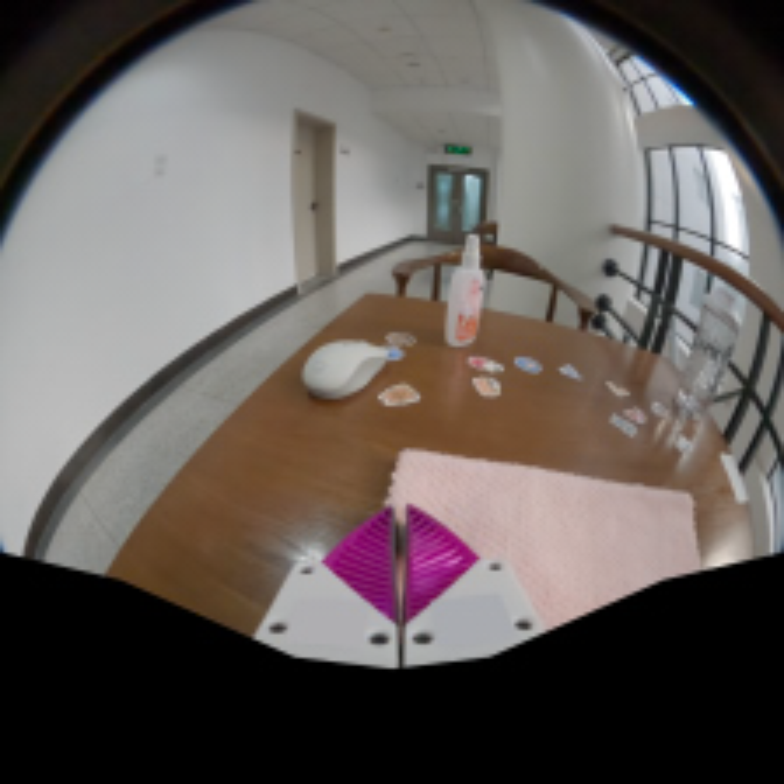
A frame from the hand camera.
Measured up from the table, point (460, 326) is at 34 mm.
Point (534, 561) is 17 mm above the table.
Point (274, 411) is 0 mm above the table.
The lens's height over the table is 188 mm.
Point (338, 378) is 25 mm above the table.
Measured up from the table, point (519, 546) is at 18 mm.
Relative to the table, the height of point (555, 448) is 0 mm.
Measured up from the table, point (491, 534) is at 17 mm.
